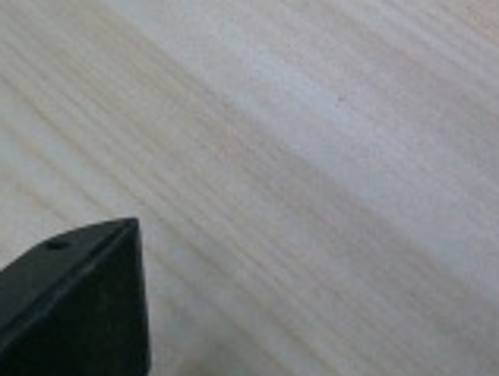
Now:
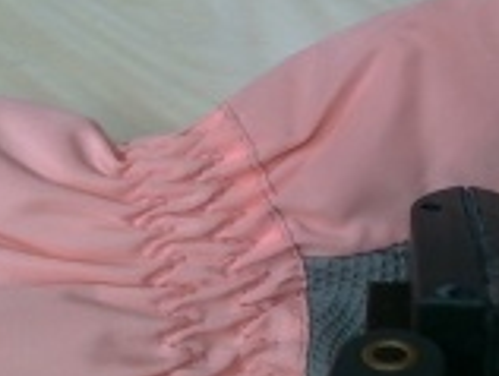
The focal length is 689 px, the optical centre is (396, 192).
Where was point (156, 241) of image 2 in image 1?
out of view
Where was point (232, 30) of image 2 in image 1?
out of view
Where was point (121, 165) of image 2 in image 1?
out of view
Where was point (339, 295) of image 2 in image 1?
out of view
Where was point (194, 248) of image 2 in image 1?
out of view
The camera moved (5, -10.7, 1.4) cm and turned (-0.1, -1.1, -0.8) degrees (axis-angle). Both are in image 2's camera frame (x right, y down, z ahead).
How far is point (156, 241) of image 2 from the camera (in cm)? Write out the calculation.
In image 1: out of view, so can't triangulate
Estimated depth ~ 13.3 cm
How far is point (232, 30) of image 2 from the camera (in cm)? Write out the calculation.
In image 1: out of view, so can't triangulate
Estimated depth ~ 17.0 cm
